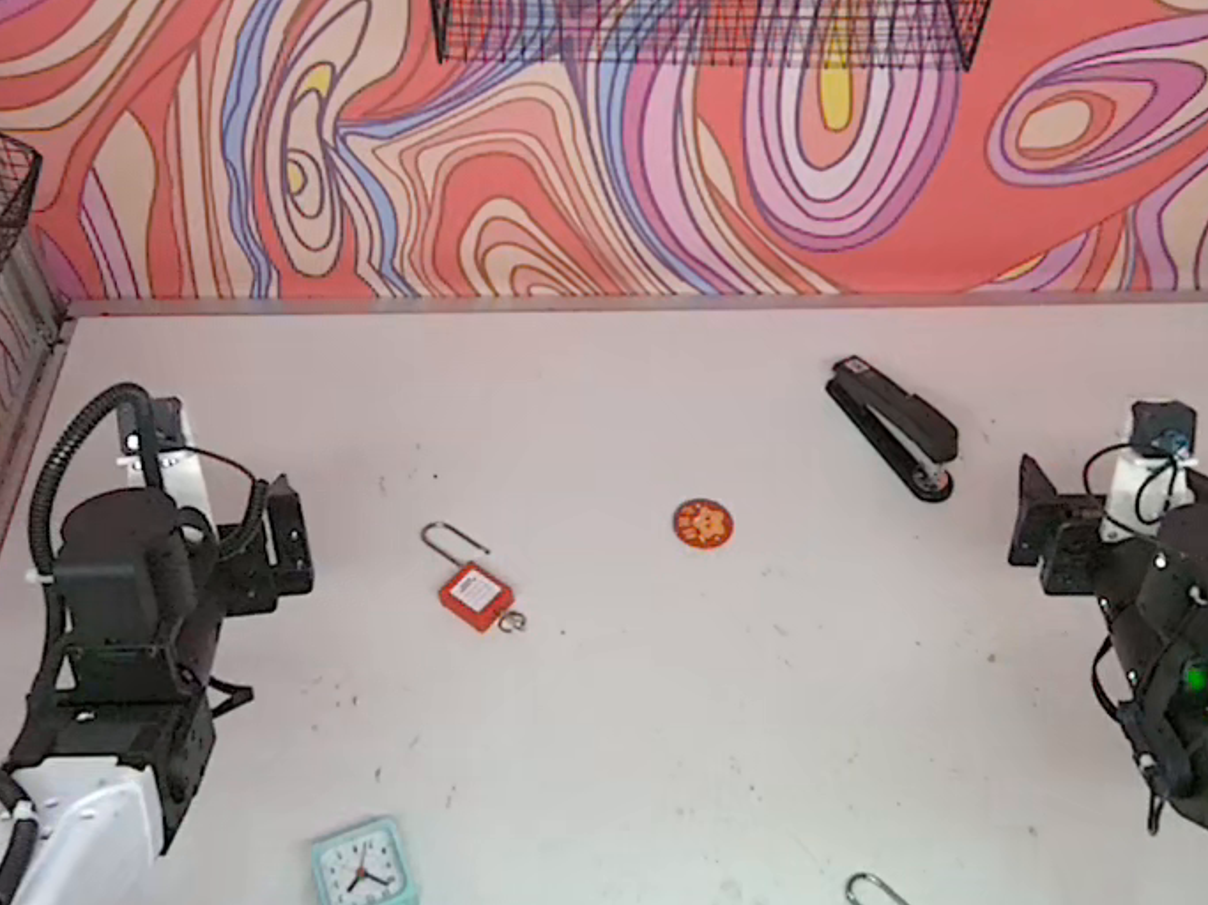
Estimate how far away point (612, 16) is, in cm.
107.3
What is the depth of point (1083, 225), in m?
1.234
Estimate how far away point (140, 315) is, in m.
1.262
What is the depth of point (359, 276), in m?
1.254
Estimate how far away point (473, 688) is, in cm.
98.8
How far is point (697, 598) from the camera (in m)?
1.035
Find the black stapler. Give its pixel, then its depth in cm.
(918, 441), 108.3 cm
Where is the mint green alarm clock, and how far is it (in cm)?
(366, 884), 85.8 cm
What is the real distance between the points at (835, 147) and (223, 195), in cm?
55.7
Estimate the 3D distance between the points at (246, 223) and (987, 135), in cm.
68.1
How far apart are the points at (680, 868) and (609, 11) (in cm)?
67.4
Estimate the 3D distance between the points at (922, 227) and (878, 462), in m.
0.253
